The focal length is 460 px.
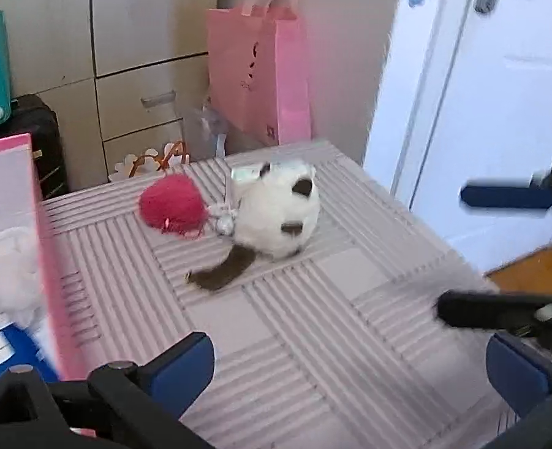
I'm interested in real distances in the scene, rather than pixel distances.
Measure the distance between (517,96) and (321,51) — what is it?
1.450 feet

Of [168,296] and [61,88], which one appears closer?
[168,296]

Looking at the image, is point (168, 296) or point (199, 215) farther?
point (199, 215)

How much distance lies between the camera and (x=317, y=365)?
1.089 ft

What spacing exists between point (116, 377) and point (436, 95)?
2.620 feet

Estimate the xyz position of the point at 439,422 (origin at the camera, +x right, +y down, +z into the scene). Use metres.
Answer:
(0.114, 0.144, 0.293)

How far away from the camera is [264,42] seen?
2.828ft

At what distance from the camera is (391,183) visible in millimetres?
866

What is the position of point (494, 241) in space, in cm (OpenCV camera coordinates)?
(63.1, 4.8, 122.5)

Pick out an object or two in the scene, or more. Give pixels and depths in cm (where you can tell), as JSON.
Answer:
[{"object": "pink paper bag", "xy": [260, 73], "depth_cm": 88.6}, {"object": "white door", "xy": [523, 35], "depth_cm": 76.3}, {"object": "red fluffy ball", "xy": [173, 203], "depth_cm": 42.0}, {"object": "dark case", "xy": [45, 146], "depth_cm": 87.1}, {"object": "ribbed pale table", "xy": [328, 318], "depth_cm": 36.9}, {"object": "pink box", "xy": [45, 245]}]

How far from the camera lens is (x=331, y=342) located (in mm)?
350

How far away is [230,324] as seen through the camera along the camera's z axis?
35.6cm

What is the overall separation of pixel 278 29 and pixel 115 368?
784mm

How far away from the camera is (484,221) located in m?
1.119

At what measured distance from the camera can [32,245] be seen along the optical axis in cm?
32.8

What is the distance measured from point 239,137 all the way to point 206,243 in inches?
30.29

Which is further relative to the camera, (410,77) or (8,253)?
(410,77)

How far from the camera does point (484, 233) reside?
1.163 metres
